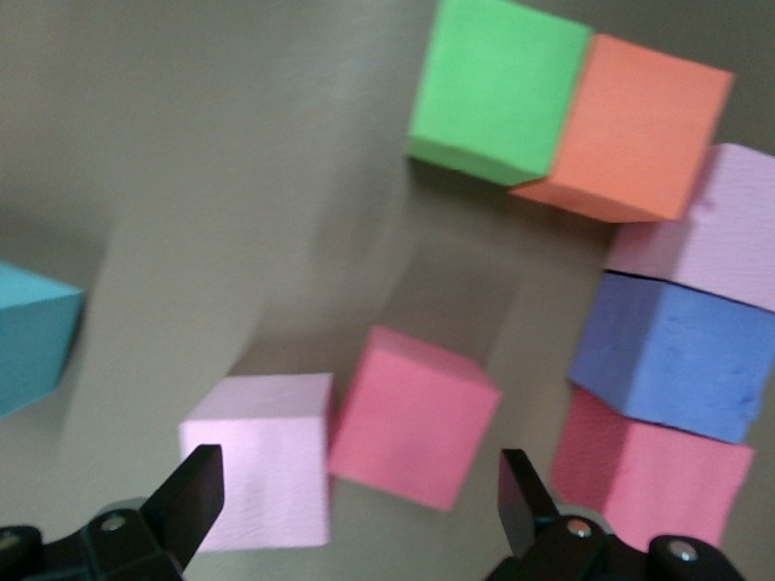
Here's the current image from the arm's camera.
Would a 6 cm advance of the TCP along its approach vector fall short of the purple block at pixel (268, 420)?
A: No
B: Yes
A
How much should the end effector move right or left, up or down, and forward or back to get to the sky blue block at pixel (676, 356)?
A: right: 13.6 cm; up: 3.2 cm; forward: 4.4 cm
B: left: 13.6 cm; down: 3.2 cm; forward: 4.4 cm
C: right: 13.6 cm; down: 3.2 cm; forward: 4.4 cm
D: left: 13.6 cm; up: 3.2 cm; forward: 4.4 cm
A
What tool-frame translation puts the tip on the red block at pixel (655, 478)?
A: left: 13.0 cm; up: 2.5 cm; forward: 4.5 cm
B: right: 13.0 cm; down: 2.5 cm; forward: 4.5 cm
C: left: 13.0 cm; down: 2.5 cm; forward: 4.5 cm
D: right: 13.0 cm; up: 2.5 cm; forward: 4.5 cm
B
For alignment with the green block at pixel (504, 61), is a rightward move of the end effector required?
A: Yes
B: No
A
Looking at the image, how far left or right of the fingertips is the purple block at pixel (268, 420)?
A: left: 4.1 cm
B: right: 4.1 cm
A
